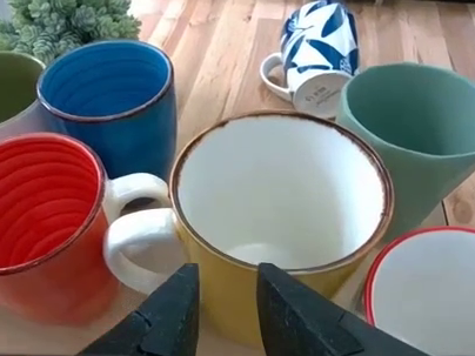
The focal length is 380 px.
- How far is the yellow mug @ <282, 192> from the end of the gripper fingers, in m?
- 0.107 m
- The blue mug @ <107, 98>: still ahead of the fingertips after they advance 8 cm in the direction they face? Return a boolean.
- True
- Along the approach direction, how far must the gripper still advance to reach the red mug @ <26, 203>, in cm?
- 11.7 cm
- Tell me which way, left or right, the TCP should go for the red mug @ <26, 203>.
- Left
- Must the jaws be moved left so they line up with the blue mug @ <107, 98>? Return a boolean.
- True
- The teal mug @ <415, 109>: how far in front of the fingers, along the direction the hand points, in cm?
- 16.9 cm
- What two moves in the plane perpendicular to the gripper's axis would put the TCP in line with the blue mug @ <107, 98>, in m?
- 0.076 m left / 0.041 m up
